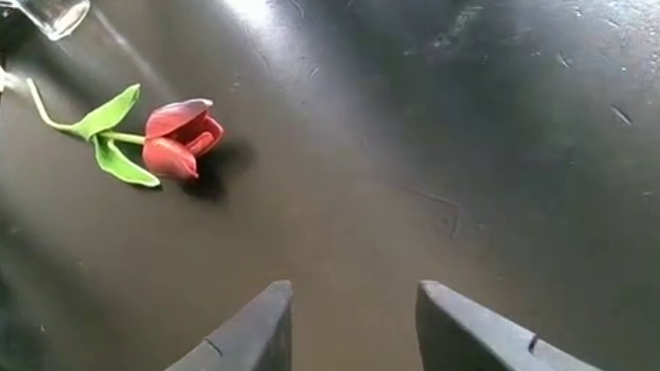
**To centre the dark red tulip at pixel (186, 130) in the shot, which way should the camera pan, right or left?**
left

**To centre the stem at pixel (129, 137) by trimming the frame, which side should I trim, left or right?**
right

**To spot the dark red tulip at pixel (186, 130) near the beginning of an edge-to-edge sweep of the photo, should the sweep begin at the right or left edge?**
left

